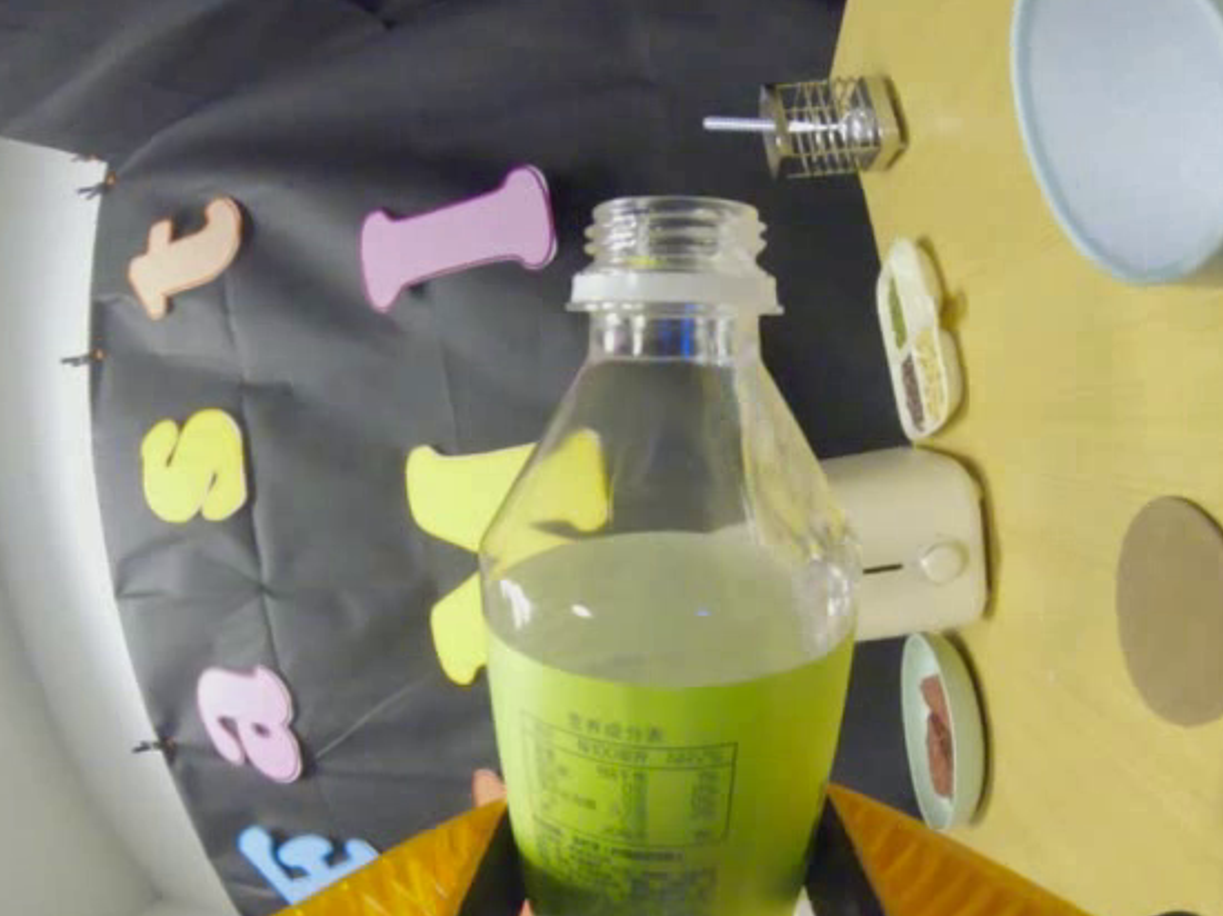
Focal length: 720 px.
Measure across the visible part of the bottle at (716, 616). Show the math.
True size: about 4.6 cm
Endpoints: (489, 640), (854, 603)
Apparent size = sqrt((854 - 489)^2 + (640 - 603)^2) = 367 px
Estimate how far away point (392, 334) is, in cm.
87.3
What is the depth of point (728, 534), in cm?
8.4
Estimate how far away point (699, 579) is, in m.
0.082
